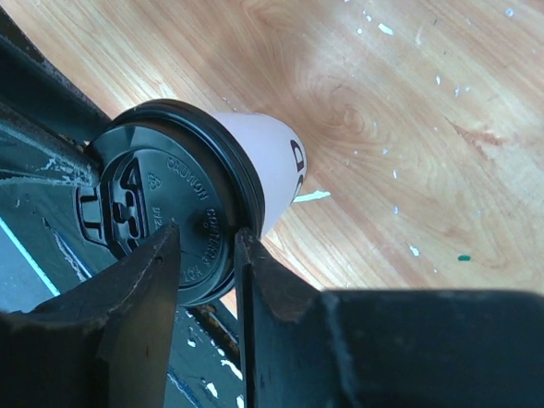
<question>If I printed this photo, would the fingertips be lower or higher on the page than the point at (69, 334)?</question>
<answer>Higher</answer>
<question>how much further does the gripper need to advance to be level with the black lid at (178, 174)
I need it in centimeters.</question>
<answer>1.4 centimeters</answer>
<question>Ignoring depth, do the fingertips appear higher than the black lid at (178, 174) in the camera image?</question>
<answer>No</answer>
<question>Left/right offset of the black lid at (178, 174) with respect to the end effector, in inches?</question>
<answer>Left: 0.4 inches</answer>
